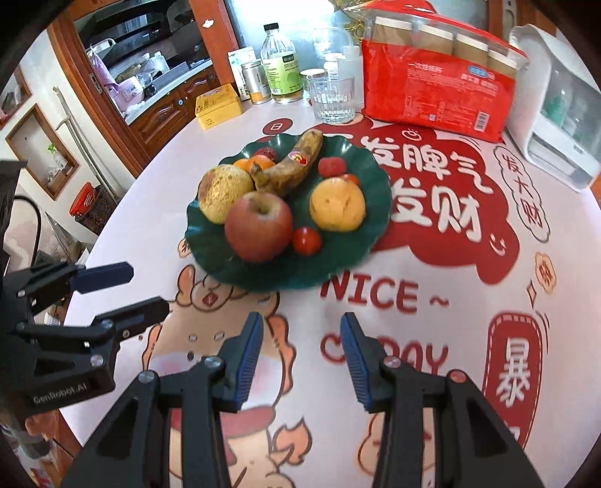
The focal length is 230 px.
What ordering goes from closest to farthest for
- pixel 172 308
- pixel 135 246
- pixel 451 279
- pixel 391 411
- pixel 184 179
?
pixel 391 411, pixel 451 279, pixel 172 308, pixel 135 246, pixel 184 179

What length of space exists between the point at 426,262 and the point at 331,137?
8.21 inches

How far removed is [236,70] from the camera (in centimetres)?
41.3

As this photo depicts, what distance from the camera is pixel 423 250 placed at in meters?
0.214

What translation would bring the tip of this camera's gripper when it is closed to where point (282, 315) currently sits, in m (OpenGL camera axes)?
(-0.019, -0.016, -0.079)

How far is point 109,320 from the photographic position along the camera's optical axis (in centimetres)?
8.9

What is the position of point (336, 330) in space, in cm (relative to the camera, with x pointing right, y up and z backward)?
(3.1, -6.4, -19.3)

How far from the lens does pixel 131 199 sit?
36.3cm

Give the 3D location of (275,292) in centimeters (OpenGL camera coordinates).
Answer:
(-2.5, -3.3, -22.0)

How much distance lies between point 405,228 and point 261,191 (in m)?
0.156

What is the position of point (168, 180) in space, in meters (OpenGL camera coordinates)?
(-0.248, 0.144, -0.358)

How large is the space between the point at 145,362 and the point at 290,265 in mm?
206

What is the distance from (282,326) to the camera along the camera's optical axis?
20.2cm

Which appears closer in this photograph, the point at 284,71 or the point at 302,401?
the point at 302,401

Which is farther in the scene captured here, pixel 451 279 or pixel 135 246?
pixel 135 246

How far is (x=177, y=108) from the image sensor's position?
1.082 meters

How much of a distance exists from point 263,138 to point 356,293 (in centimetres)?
31.1

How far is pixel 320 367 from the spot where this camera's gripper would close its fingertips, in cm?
7.7

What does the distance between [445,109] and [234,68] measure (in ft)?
1.604

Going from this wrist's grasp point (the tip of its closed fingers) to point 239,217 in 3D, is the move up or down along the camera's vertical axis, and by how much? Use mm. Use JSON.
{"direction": "up", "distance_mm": 72}

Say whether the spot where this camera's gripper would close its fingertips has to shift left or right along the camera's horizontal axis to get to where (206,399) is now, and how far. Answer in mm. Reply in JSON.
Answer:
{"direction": "left", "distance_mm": 31}

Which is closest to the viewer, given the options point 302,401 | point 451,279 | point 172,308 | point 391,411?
point 391,411

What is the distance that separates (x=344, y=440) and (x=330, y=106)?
0.446 m

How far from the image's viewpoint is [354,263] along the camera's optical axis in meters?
0.193

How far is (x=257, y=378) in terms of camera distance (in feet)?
0.598

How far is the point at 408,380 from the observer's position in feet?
0.215
